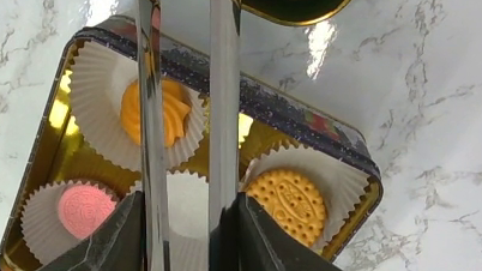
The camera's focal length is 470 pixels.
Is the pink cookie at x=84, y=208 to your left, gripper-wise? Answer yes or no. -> Yes
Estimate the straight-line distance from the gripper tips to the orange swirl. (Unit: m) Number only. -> 0.12
